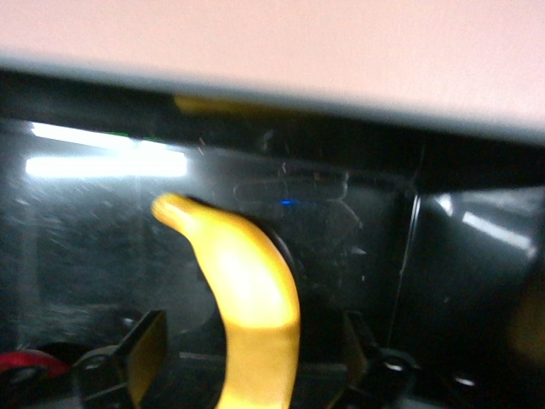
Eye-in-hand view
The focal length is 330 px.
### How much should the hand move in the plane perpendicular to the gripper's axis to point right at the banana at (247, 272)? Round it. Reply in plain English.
Slide 0 cm to the left and 3 cm up.

